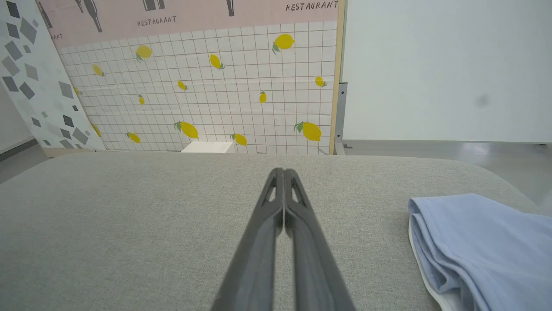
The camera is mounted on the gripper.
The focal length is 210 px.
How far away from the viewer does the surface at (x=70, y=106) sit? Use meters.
The camera is 1.082 m from the surface at (x=70, y=106).
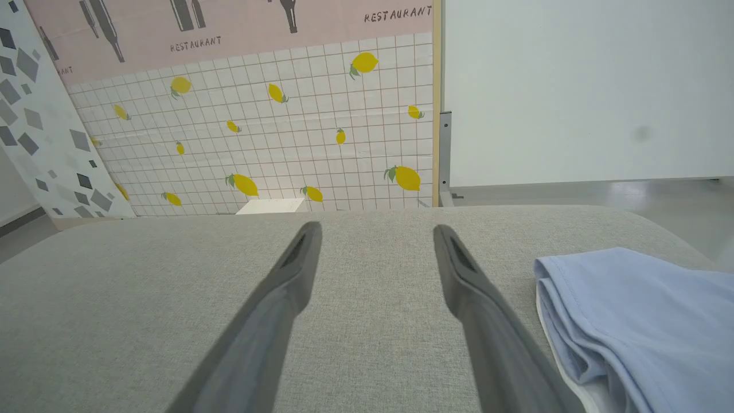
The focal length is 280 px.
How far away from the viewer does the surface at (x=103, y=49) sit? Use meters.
The camera is 0.854 m from the surface at (x=103, y=49).
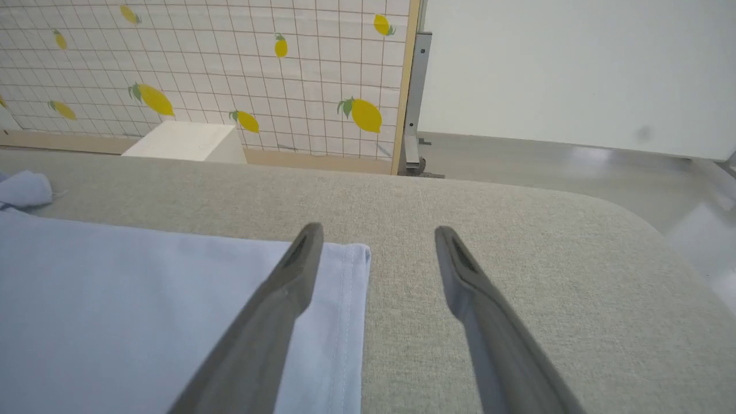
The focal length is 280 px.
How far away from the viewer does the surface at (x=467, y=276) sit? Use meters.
The camera is 0.083 m from the surface at (x=467, y=276).
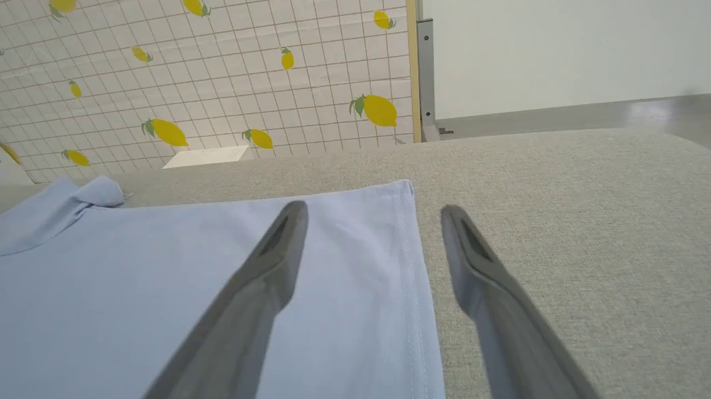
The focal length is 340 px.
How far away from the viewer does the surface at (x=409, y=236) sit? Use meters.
The camera is 0.253 m from the surface at (x=409, y=236).
